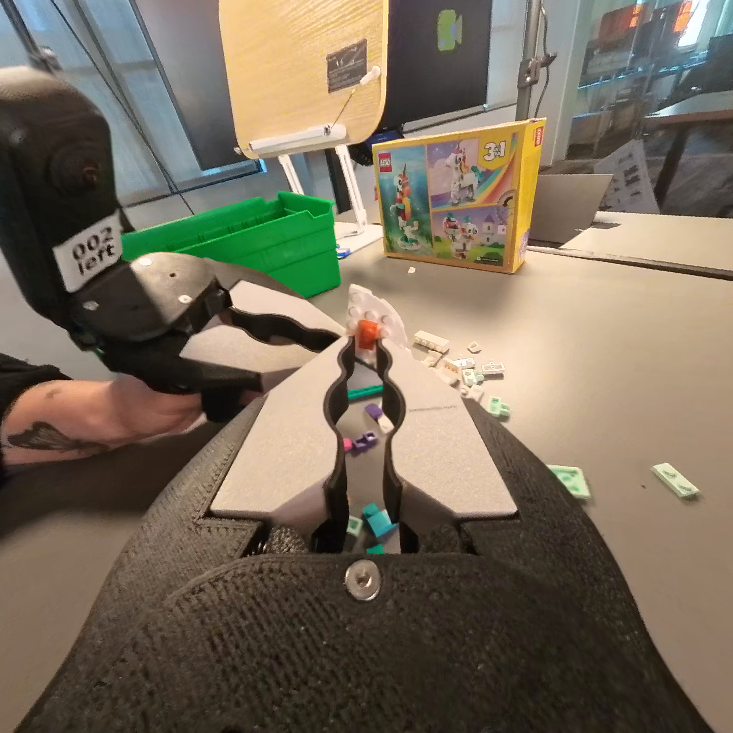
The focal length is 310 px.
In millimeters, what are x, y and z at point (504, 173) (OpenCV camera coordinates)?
(138, -193, 308)

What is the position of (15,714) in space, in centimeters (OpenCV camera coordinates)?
(-15.0, 14.9, 13.2)

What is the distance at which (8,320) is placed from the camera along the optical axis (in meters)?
1.963

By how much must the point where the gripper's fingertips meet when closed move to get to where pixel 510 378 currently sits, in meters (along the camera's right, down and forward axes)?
(0.110, 0.023, 0.080)

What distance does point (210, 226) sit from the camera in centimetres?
47.3

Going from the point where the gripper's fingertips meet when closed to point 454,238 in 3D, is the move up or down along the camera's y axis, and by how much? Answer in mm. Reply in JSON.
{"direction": "up", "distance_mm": 145}

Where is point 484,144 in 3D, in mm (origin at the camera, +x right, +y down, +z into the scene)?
(117, -220, 306)

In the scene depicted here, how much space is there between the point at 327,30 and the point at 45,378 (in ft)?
1.694

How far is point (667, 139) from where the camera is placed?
3.493 metres

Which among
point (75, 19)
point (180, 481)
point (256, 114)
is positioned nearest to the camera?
point (180, 481)

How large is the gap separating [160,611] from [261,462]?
32 millimetres

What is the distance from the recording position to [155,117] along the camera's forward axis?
6.850 feet

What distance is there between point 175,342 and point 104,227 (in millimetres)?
64

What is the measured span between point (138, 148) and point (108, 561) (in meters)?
2.882

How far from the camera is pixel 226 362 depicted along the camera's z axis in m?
0.149

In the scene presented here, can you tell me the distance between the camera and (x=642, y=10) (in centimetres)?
358.0

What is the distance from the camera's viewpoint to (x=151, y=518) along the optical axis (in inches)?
2.48

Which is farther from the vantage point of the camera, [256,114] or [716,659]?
[256,114]

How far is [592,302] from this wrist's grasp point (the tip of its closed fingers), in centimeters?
25.7

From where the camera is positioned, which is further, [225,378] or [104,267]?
[104,267]

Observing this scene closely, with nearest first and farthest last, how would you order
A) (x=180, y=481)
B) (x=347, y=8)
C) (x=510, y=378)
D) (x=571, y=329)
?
(x=180, y=481), (x=510, y=378), (x=571, y=329), (x=347, y=8)

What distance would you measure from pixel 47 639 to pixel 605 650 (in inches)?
9.43

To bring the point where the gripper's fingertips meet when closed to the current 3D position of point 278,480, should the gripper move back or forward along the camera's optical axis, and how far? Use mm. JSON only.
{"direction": "back", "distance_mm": 82}

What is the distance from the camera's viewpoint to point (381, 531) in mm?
159

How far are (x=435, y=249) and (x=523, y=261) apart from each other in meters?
0.110

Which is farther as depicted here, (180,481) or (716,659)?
(716,659)

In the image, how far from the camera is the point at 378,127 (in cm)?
152.0
